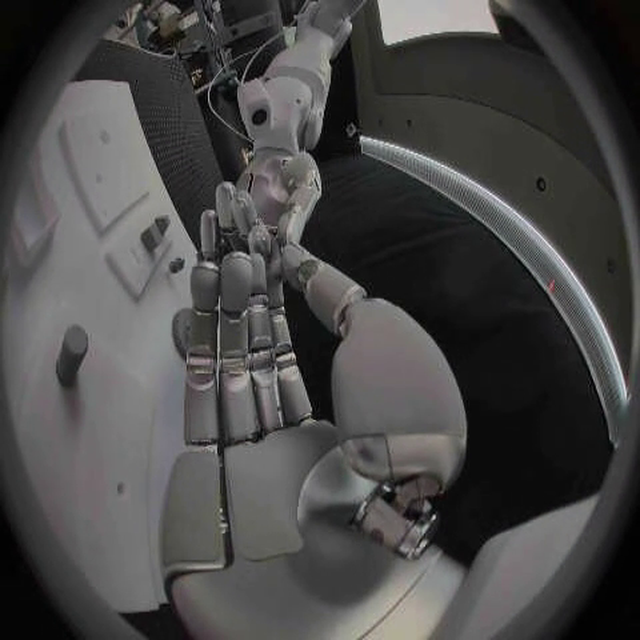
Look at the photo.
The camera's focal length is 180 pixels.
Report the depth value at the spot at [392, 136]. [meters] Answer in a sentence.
In camera coordinates, the spot at [392, 136] has a depth of 1.70 m.
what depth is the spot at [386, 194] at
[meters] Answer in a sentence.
The camera depth at the spot at [386, 194] is 1.48 m.
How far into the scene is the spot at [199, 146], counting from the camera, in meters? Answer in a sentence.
The spot at [199, 146] lies at roughly 0.34 m from the camera.
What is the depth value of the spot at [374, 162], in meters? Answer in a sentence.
The picture puts the spot at [374, 162] at a depth of 2.06 m.
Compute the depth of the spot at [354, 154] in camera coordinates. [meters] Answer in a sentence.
The estimated depth of the spot at [354, 154] from the camera is 2.40 m.
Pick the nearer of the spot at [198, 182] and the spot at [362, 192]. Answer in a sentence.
Looking at the spot at [198, 182] and the spot at [362, 192], the camera sits closer to the spot at [198, 182].
